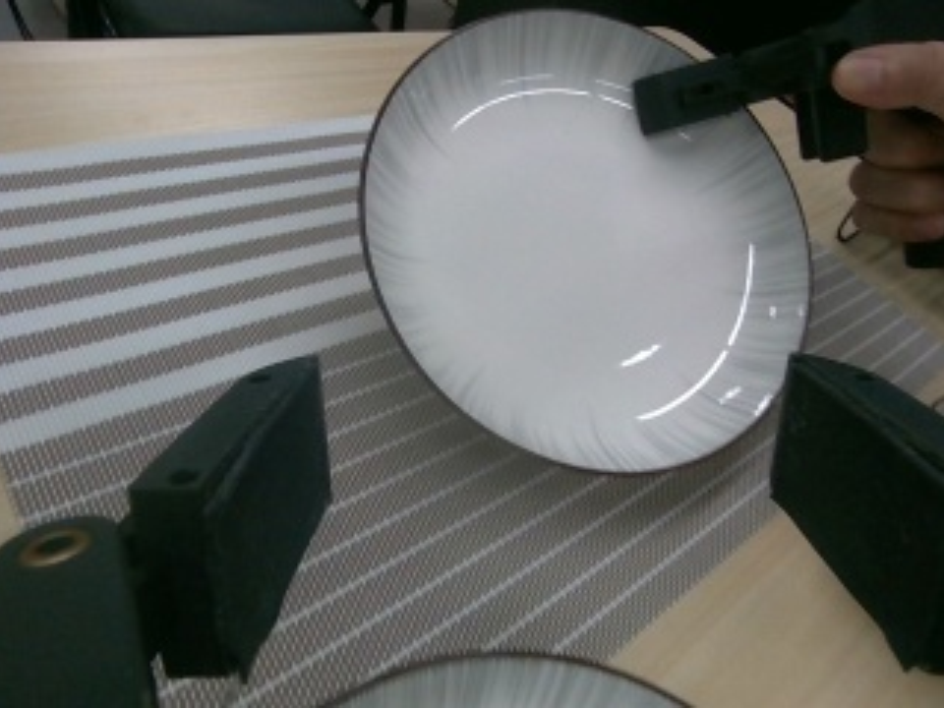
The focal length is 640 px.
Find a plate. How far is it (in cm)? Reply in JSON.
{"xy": [588, 255], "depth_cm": 26.2}
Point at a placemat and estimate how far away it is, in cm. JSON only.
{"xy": [143, 264], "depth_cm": 25.6}
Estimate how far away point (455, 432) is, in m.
0.248
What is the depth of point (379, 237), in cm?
22.4
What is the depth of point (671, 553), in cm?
24.0
